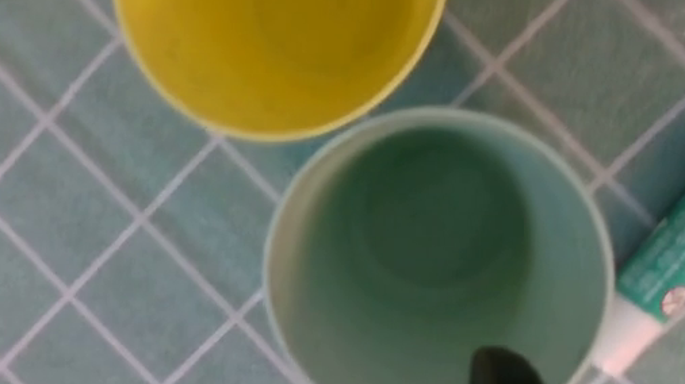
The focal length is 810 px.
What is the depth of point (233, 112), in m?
0.206
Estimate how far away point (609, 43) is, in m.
0.256
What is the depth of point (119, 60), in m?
0.280
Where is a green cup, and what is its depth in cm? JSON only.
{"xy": [437, 235], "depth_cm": 26.9}
